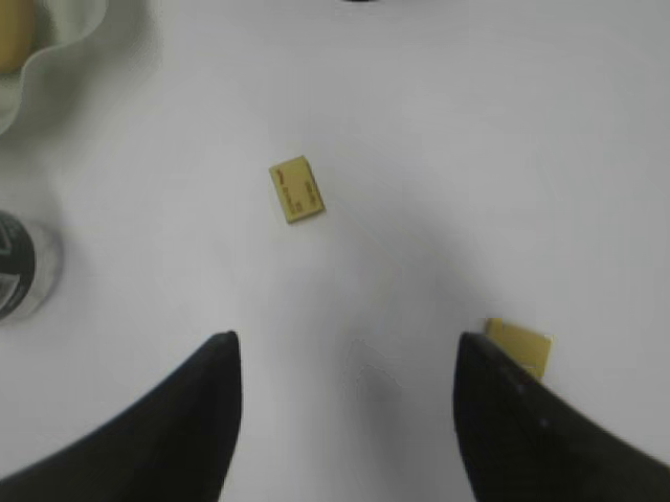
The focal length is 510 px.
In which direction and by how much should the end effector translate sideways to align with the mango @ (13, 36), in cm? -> left: 17.4 centimeters
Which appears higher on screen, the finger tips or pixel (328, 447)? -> the finger tips
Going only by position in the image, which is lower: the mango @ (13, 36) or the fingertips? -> the fingertips
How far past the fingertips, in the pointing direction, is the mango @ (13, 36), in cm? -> approx. 19.2 centimeters
